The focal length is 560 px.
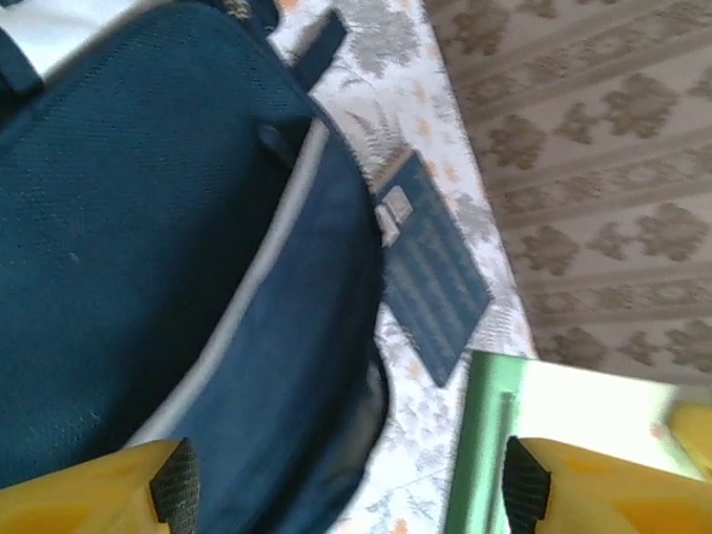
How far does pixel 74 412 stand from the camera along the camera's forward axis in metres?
0.192

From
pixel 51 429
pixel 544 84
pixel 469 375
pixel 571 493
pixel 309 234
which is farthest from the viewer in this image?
pixel 544 84

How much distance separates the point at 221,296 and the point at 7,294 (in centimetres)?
8.4

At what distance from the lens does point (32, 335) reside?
0.189 meters

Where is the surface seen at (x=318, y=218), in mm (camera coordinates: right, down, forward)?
(-20, -25, 286)

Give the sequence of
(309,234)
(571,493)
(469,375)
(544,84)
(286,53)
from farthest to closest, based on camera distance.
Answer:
(544,84) → (286,53) → (309,234) → (469,375) → (571,493)

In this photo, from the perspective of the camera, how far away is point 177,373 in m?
0.218

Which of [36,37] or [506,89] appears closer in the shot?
[36,37]

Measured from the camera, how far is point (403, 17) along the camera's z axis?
556 millimetres

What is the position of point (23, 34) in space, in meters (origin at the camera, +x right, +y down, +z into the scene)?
(-0.126, -0.088, 0.204)

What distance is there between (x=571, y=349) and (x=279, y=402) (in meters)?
0.587

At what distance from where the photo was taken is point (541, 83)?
629 millimetres

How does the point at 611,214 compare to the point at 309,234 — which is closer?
the point at 309,234

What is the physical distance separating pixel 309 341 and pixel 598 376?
0.438 feet

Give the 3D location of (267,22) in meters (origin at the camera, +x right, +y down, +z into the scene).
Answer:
(-0.054, -0.150, 0.335)

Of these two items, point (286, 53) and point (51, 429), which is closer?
point (51, 429)

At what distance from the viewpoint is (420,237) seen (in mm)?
508

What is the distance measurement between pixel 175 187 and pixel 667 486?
213 millimetres

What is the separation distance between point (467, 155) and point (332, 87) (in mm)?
215

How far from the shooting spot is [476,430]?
0.231 metres

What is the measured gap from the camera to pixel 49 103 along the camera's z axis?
203 millimetres

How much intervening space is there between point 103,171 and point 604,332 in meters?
0.653

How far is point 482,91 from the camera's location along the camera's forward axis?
26.43 inches
